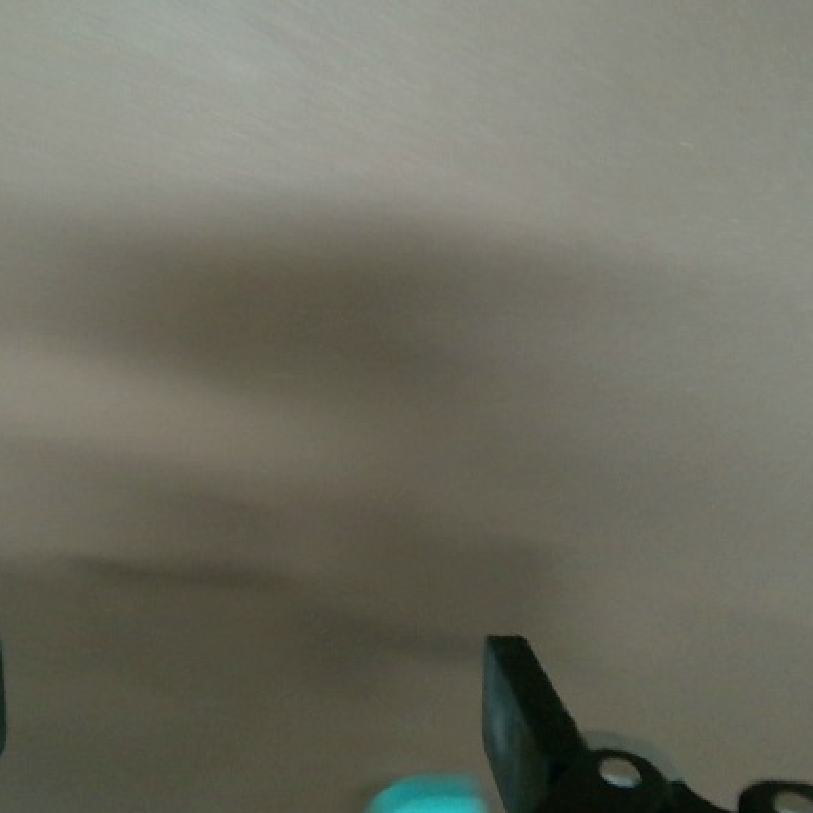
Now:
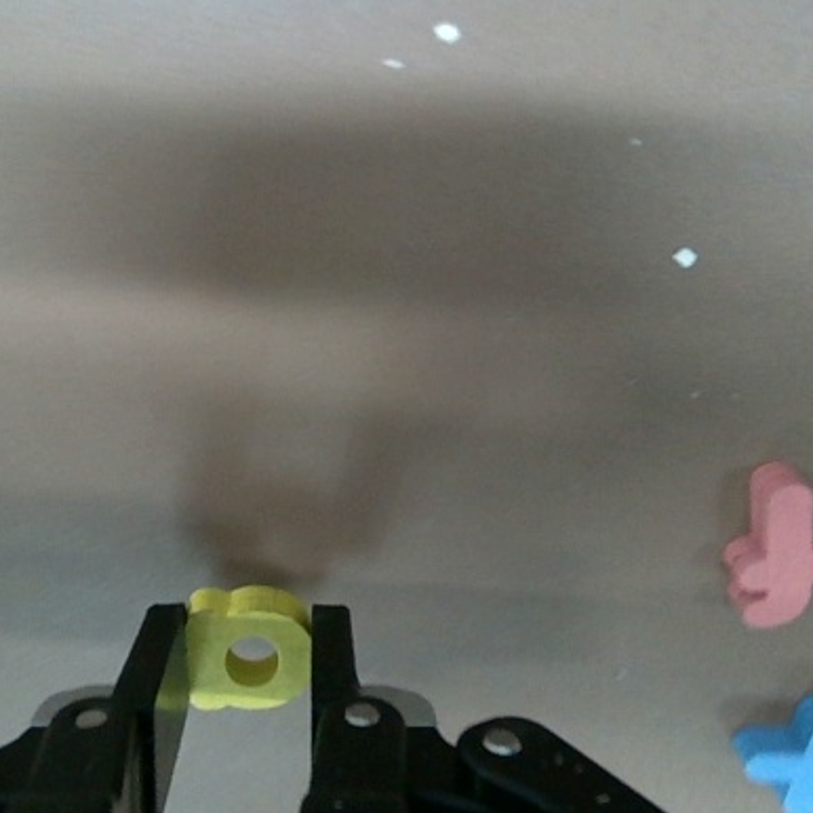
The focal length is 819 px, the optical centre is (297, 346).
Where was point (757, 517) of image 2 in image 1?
out of view
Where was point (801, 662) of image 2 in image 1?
out of view
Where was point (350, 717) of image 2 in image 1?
on the gripper
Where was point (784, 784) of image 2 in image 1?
out of view
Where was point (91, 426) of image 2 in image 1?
out of view
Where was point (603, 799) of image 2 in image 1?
on the gripper
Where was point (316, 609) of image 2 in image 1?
on the gripper
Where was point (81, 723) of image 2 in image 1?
on the gripper
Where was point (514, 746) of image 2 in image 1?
on the gripper
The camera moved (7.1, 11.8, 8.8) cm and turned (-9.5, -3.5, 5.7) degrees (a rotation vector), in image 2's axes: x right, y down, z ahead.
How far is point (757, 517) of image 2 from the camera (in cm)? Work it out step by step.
In image 1: out of view, so can't triangulate
Depth by eye ≈ 15.7 cm
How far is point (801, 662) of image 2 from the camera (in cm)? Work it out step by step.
In image 1: out of view, so can't triangulate
Depth by eye ≈ 17.4 cm
